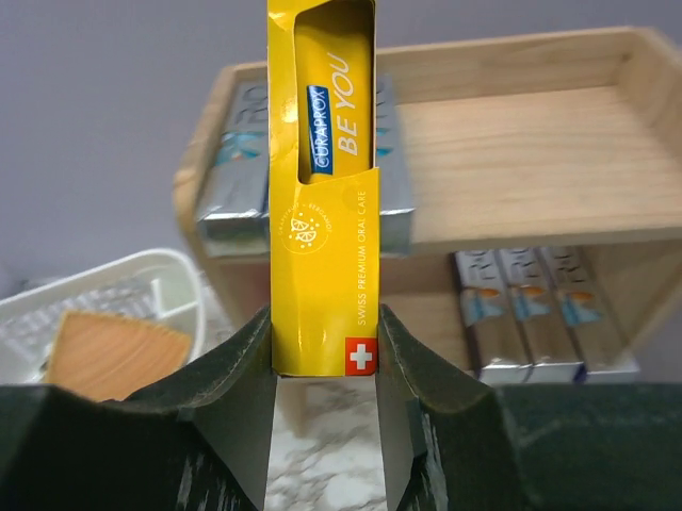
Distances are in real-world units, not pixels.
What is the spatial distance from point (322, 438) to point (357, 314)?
563 mm

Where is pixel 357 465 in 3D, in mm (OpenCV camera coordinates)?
(20, 302, 604)

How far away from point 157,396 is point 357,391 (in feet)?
2.10

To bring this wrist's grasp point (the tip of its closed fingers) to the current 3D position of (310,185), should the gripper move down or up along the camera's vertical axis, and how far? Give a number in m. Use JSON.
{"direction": "up", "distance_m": 0.043}

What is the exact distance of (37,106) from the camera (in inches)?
24.01

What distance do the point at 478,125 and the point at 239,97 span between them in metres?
0.22

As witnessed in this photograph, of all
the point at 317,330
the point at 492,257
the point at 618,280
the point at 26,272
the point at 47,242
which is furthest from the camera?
the point at 26,272

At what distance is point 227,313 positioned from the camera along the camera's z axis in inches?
14.73

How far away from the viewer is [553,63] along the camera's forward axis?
1.292 feet

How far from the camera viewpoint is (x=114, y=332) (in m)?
0.69

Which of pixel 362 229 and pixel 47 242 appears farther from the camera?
pixel 47 242

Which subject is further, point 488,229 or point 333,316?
point 488,229

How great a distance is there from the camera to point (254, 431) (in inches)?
3.92

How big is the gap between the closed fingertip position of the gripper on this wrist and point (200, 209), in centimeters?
17.5

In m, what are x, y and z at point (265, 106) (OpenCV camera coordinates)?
(-0.068, -0.131, 0.362)

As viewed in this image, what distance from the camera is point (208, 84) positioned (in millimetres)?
575

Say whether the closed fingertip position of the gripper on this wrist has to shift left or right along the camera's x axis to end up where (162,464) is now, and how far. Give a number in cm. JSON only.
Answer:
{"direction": "left", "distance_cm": 1.8}

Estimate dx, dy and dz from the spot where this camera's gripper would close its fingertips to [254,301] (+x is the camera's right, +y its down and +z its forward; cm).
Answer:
(-8.2, 2.4, 26.3)

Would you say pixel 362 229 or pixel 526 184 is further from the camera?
pixel 526 184

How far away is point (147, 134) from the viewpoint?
640mm

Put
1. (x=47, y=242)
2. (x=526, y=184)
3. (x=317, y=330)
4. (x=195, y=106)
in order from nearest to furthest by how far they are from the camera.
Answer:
1. (x=317, y=330)
2. (x=526, y=184)
3. (x=195, y=106)
4. (x=47, y=242)

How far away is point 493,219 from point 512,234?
0.72 inches

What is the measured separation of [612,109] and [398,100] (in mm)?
200

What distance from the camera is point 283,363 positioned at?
13.4cm

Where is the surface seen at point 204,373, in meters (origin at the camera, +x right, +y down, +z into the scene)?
(-0.029, 0.024, 0.085)

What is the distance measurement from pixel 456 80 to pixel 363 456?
1.690 ft

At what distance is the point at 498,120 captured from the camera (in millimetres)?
390
